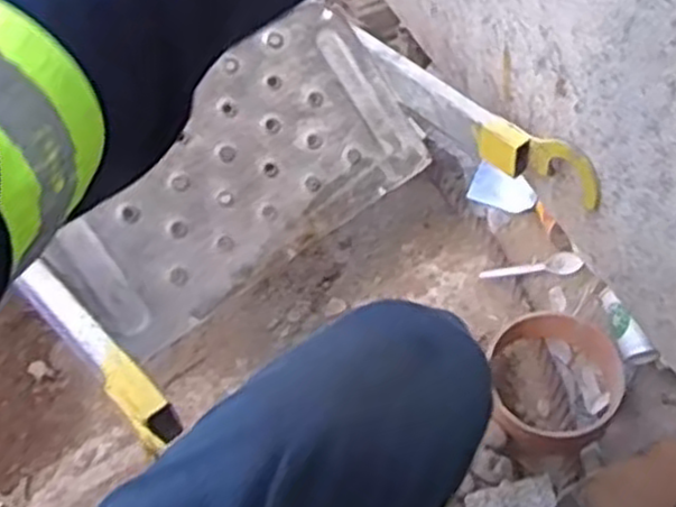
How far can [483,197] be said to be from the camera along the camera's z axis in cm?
116.1

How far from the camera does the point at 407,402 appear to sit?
1.632 ft

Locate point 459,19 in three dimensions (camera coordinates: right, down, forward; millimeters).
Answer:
(154, -297, 1001)

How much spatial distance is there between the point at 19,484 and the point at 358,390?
25.44 inches

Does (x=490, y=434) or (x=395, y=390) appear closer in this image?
(x=395, y=390)

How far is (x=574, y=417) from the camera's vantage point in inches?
37.12

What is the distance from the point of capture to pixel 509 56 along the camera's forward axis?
90.3cm

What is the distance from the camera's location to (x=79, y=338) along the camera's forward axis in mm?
775

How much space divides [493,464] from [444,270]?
0.27 metres

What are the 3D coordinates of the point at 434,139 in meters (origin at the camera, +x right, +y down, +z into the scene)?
(0.151, -0.175, 1.234)

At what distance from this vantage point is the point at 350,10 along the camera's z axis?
133.1 centimetres

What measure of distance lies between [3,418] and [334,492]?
0.68 metres

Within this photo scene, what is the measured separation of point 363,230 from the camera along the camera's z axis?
45.35 inches

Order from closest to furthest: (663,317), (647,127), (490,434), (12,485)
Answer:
(647,127)
(663,317)
(490,434)
(12,485)

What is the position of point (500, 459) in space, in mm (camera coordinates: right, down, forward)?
(189, 235, 927)

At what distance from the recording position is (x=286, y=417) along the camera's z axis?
515 mm

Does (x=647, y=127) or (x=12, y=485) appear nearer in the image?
(x=647, y=127)

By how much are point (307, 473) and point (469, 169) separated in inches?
30.33

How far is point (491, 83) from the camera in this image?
999mm

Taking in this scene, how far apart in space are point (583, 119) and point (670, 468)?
36.0cm

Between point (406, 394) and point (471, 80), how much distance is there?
64.9 centimetres

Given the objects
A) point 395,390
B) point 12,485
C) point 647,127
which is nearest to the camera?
point 395,390
